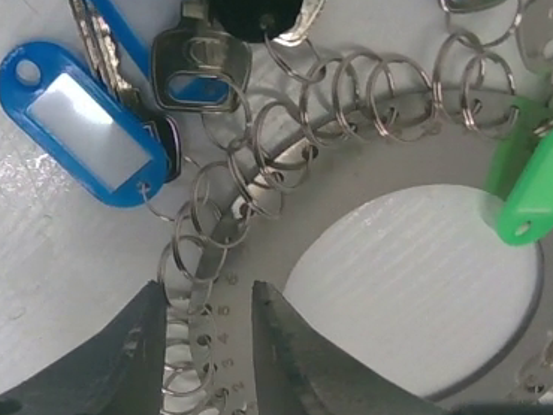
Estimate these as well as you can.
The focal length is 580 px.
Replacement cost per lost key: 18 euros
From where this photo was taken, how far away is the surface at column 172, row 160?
0.149m or so.
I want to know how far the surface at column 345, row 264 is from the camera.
The surface at column 345, row 264 sits about 0.178m away.
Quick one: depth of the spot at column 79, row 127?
0.140m, roughly.
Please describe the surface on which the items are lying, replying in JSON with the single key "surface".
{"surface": "a pale, slightly shiny flat surface"}
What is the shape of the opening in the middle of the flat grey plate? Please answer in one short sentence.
The opening is rounded, appearing as an oval.
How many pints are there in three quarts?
Six pints
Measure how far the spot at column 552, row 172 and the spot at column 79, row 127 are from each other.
Close to 0.126m.
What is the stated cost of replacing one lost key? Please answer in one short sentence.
The stated replacement cost is 18 euros per lost key.
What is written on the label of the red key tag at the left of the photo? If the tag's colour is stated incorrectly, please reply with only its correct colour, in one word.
Blue
